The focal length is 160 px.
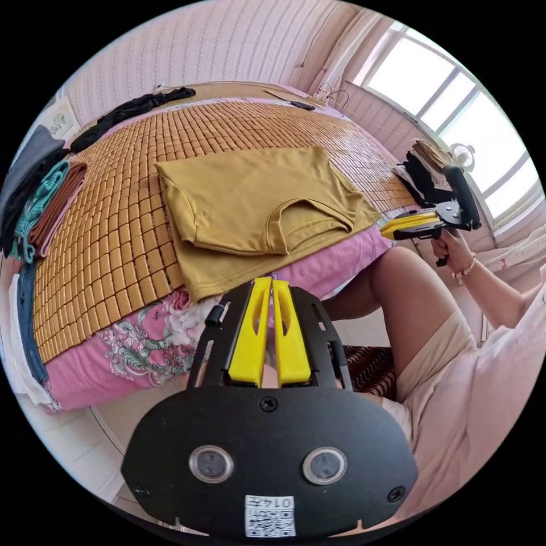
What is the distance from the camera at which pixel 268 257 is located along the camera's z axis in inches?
11.51

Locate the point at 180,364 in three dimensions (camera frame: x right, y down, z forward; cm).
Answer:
(-15.5, 14.1, 21.4)

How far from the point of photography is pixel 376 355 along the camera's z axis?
0.41m

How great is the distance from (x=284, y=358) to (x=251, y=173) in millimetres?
421

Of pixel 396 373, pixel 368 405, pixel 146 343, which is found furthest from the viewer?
pixel 396 373

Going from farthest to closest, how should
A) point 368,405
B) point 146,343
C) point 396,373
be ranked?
point 396,373, point 146,343, point 368,405

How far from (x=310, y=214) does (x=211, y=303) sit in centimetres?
28.8

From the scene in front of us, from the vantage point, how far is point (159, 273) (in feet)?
0.76

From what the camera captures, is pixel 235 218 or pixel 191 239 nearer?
pixel 191 239

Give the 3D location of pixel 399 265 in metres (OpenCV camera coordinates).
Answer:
(0.388, -0.038, 0.406)

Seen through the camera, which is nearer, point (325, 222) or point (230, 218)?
point (230, 218)

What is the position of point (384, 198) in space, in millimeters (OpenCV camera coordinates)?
(447, -321, 509)

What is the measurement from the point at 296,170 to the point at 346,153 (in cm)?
40.0

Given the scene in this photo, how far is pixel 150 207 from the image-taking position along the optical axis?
259 millimetres

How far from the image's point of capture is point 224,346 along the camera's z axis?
0.232ft

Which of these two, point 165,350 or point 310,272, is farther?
point 310,272

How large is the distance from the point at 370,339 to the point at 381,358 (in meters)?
0.73

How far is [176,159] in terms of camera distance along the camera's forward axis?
1.055 feet

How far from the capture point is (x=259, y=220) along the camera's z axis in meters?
0.31

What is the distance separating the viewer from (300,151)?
441mm

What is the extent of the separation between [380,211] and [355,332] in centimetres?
80.9

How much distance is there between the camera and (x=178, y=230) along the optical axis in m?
0.25

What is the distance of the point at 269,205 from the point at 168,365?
0.37 m
